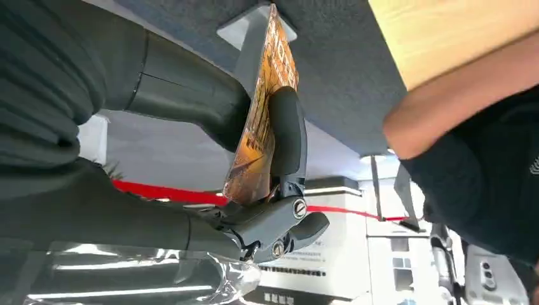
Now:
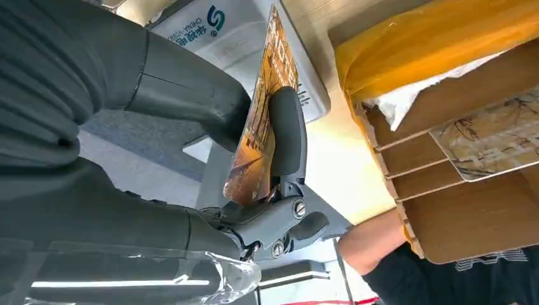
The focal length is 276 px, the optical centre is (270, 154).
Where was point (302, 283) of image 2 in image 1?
[334, 196]
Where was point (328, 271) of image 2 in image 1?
[361, 189]
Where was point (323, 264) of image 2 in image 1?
[357, 182]
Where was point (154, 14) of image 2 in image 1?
out of view
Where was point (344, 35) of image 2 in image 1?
out of view
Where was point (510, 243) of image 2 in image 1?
out of view
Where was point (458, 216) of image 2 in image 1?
out of view
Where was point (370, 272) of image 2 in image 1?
[415, 156]
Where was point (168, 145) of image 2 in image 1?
[201, 26]
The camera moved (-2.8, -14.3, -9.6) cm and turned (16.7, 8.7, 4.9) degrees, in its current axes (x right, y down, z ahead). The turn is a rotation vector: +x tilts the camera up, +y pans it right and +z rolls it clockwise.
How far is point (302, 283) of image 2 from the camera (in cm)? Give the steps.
In image 1: (334, 196)
Lens distortion: small
Without the rotation = (334, 196) rotated by (-16.7, -8.7, -4.9) degrees = (302, 278)
Disparity in y = 278 - 283 = -5 px, too small to triangulate
Depth by eye ≈ 520.1 cm
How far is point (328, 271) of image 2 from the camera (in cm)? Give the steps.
In image 1: (361, 189)
Lens distortion: small
Without the rotation = (361, 189) rotated by (-16.7, -8.7, -4.9) degrees = (328, 266)
Disparity in y = 266 - 271 = -5 px, too small to triangulate
Depth by eye ≈ 551.7 cm
